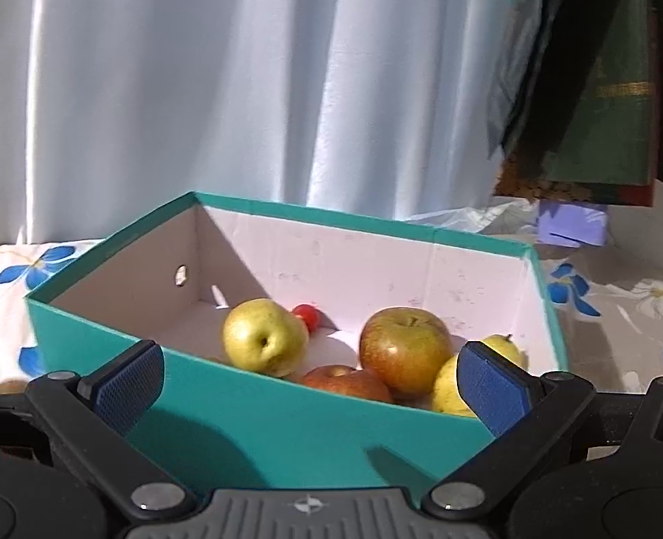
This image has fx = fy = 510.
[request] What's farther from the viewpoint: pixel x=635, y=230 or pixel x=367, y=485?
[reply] pixel x=635, y=230
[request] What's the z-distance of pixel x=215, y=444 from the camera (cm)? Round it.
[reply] about 25 cm
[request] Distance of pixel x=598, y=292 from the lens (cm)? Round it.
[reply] about 53 cm
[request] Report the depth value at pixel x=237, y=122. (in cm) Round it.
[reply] about 57 cm
